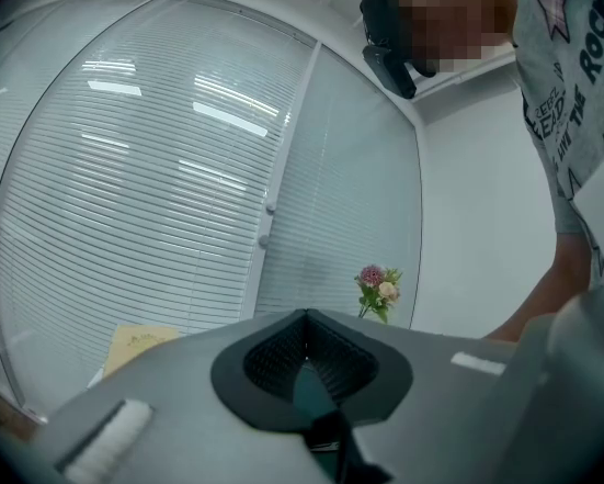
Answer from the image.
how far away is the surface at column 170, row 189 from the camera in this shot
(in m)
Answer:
approx. 0.394 m
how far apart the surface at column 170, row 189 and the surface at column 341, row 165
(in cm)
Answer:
approx. 66.7 cm
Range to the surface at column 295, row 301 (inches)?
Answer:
approx. 22.8 in
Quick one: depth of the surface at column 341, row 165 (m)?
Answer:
approx. 0.693 m
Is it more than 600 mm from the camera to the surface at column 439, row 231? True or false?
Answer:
true
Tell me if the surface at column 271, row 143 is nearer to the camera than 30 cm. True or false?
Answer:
false
